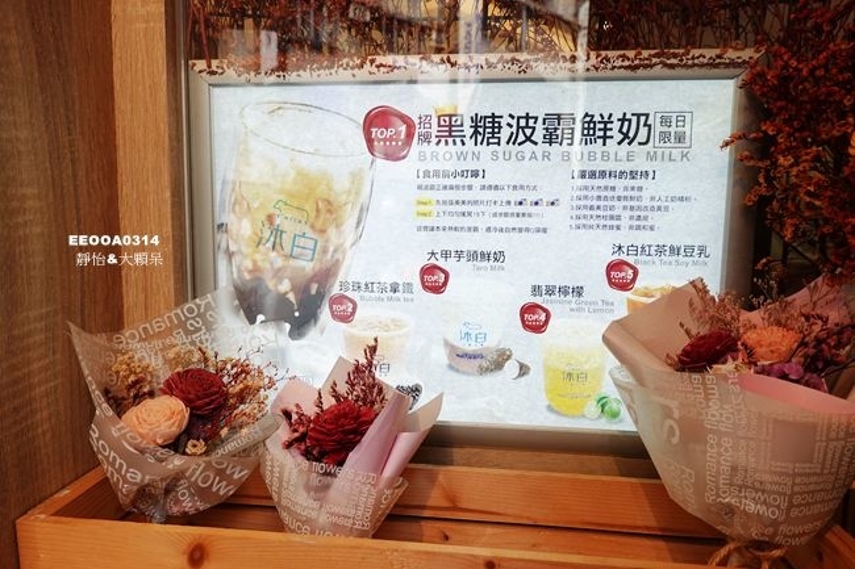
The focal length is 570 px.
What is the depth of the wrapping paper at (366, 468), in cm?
54.5
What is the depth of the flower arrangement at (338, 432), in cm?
54.5
